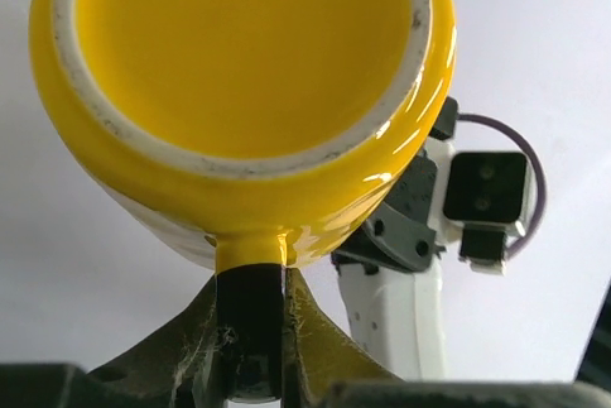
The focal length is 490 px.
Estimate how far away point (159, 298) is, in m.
0.564
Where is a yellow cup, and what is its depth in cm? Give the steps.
Position in the image: (243, 46)
Edge pixels: (37, 79), (450, 79)
Size in pixels = 450 - 37 = 413 px
True size ≈ 7.6 cm
Distance = focal length · true size / size in pixels = 490 · 7.6 / 413 = 9.0 cm
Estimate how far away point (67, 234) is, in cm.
52.2
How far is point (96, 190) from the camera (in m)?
0.520
